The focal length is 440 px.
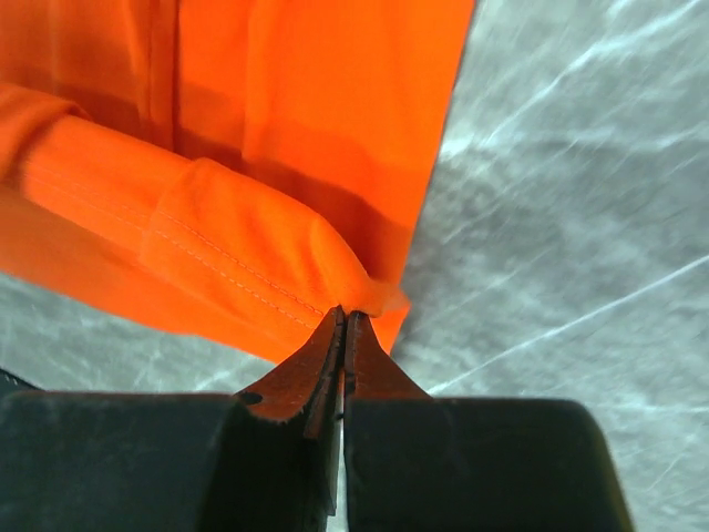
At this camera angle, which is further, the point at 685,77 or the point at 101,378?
the point at 101,378

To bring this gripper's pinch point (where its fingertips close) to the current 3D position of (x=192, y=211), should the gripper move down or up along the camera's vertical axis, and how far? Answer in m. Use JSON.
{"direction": "up", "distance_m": 0.037}

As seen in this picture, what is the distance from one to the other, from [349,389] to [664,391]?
0.223 m

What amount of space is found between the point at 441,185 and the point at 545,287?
74 mm

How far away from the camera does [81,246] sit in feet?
0.758

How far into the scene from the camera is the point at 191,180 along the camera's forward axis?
0.532ft

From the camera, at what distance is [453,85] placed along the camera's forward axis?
184 mm

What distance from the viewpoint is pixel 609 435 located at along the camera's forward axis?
0.811ft

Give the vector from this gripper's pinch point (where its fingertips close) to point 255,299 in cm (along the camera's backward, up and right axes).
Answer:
(-0.8, 0.5, -3.4)

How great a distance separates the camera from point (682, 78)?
167 millimetres

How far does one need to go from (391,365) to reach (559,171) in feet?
0.463

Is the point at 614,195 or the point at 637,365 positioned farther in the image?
the point at 637,365

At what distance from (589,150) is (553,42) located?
47 millimetres

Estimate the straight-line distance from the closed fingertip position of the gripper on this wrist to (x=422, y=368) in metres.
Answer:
0.119

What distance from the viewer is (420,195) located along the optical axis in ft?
0.666

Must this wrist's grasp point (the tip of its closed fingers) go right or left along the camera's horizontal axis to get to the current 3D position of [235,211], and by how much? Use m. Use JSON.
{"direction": "left", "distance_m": 0.042}

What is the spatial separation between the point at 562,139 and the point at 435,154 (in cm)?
5.4

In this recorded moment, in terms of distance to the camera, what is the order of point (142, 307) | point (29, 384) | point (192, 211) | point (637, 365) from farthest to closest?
point (29, 384) → point (142, 307) → point (637, 365) → point (192, 211)

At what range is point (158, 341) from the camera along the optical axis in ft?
0.941

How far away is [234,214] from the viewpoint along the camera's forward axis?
16.0 cm

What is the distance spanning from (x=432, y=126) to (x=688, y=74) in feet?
0.325

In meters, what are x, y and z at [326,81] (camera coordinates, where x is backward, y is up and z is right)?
(-0.184, 0.077, -0.016)

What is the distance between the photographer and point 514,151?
191mm

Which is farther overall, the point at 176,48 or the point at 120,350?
the point at 120,350

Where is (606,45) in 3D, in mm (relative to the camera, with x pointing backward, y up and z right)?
(-167, 85, 94)

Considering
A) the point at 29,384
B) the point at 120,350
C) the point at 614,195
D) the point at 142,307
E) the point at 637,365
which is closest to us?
the point at 614,195

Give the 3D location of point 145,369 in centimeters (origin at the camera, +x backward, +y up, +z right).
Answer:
(-30.2, -7.4, -15.2)
